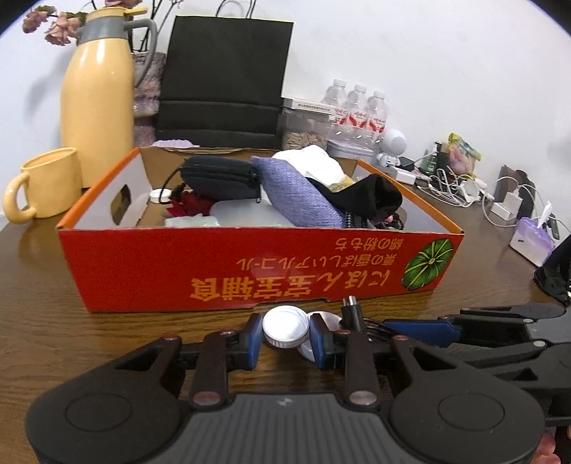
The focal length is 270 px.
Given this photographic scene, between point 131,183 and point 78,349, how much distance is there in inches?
7.68

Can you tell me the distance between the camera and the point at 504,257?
0.38 meters

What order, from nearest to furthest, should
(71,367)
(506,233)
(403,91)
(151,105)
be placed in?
(71,367) → (151,105) → (506,233) → (403,91)

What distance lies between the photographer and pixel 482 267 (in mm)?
325

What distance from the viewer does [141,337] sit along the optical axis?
15.4cm

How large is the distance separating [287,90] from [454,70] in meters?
0.61

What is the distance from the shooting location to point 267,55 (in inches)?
16.68

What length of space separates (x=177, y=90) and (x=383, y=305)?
1.755 ft

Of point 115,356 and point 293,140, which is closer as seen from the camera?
point 115,356

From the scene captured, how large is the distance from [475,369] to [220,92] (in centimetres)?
57.6

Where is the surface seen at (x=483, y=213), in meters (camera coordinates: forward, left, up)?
(0.610, -0.576, 0.128)

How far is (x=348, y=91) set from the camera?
1.996 ft

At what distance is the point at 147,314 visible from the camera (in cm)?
17.0

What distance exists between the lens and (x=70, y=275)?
18.3 cm

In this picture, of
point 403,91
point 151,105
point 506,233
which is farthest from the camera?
point 403,91

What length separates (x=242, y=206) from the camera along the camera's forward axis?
0.807 ft

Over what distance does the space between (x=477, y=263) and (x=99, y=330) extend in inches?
18.29

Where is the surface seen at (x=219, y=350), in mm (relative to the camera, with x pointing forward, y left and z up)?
(85, 23, -32)

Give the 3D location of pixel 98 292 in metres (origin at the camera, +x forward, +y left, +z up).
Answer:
(0.147, 0.128, -0.024)

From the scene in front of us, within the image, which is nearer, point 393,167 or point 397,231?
point 397,231

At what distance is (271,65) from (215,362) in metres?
0.56

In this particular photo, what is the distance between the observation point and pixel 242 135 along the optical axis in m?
0.51

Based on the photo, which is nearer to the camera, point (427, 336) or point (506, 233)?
point (427, 336)
